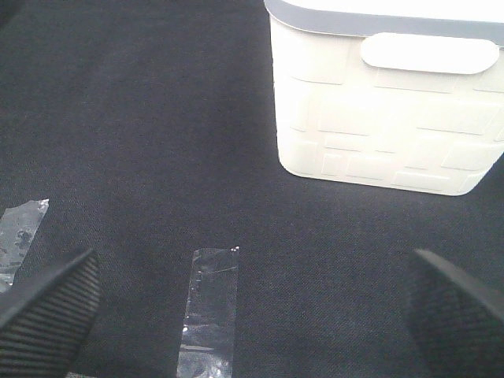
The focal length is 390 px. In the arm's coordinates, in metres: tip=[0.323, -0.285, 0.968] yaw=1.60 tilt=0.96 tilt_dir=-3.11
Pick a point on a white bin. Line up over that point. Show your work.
White bin: at (378, 118)
Going straight down, the gripper lands: below the picture
Error right in the picture ≈ 0.111 m
Error up in the picture ≈ 0.184 m
Picture right, in the arm's axes = (cos(yaw), sin(yaw)) = (cos(1.60), sin(1.60)) = (-0.029, 1.000)
Picture up, in the arm's axes = (-sin(yaw), cos(yaw)) = (-1.000, -0.029)
Move = error right × picture right + error up × picture up = 0.111 × (-0.029, 1.000) + 0.184 × (-1.000, -0.029) = (-0.187, 0.106) m
New position = tip + move = (0.323, -0.285) + (-0.187, 0.106) = (0.136, -0.179) m
Length of the move = √((-0.187)² + 0.106²) = 0.215 m
Lined up before the move (within 0.02 m)? 0.215 ≥ 0.02, so no
